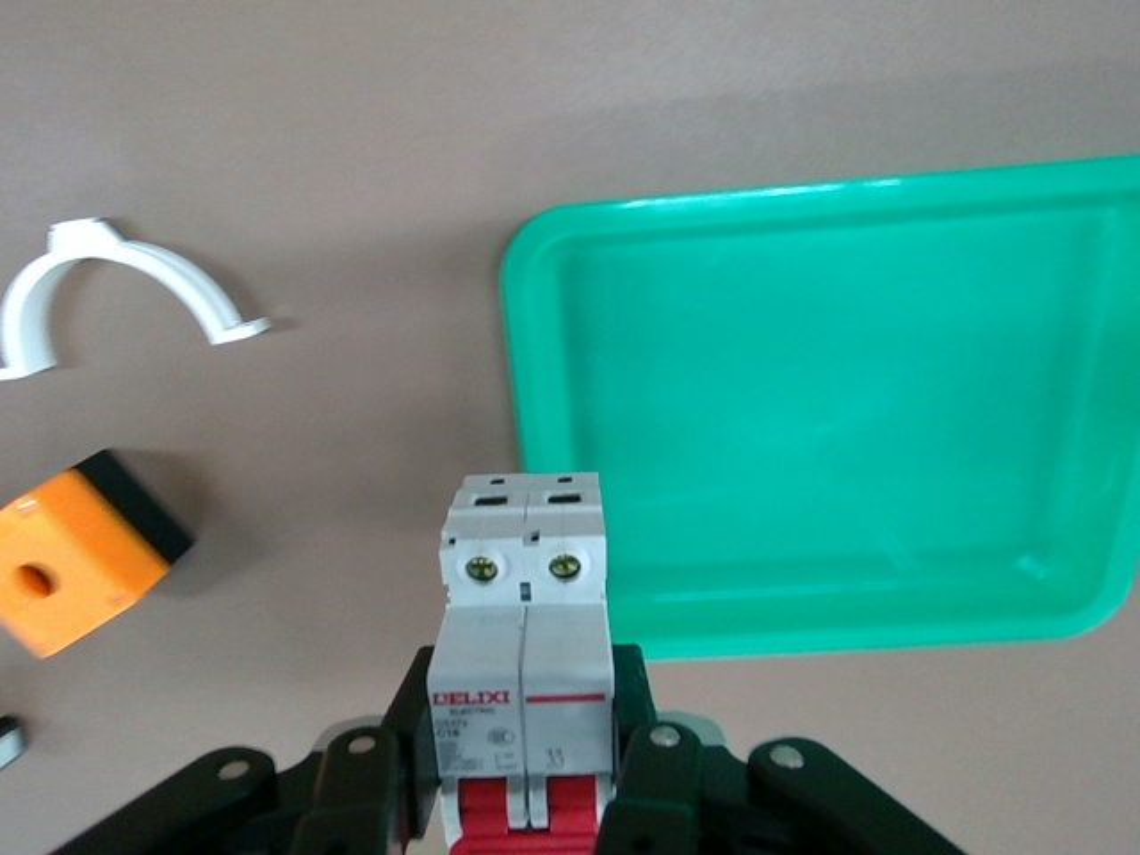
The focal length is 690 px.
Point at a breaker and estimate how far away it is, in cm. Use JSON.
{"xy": [521, 677], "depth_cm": 13.1}
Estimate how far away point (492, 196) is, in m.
0.346
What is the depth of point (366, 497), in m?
0.411
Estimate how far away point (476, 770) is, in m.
0.134
